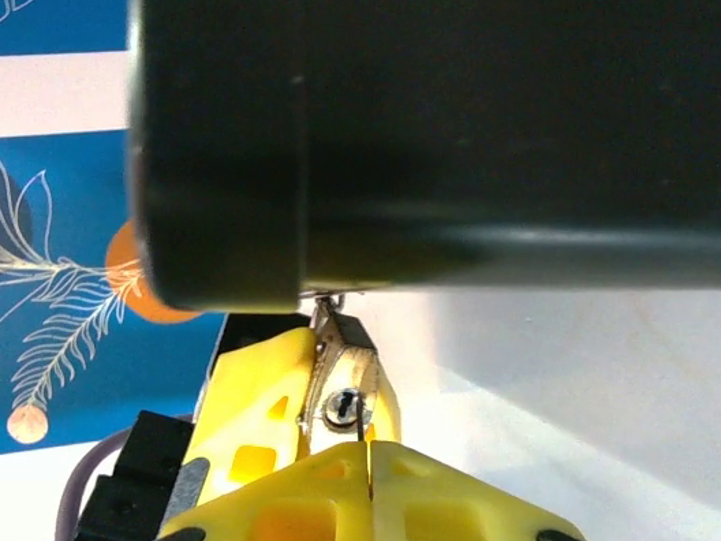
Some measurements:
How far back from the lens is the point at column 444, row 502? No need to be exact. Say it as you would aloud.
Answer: seventy-one millimetres
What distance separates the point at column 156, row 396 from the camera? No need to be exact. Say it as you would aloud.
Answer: seven hundred nineteen millimetres
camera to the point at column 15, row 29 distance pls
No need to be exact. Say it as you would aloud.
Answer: seven hundred ten millimetres
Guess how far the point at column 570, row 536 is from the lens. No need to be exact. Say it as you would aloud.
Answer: sixty-two millimetres
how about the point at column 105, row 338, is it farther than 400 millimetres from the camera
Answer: yes
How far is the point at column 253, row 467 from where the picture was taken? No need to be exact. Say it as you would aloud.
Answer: one hundred twenty-six millimetres
